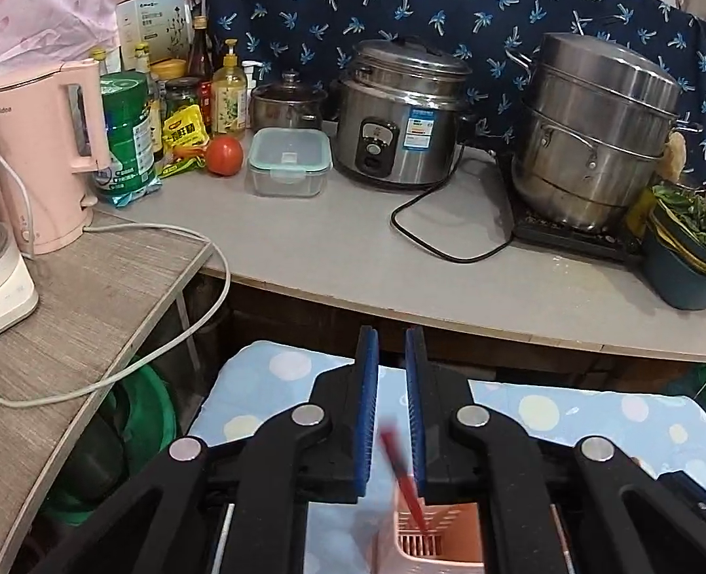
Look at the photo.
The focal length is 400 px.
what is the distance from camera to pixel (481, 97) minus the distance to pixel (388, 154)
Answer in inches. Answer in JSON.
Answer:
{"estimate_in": 7.5}
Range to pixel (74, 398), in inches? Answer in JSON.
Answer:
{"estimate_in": 12.3}
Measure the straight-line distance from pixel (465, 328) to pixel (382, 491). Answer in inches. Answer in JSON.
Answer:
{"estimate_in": 9.4}
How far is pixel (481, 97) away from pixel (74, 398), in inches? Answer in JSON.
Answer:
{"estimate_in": 39.2}
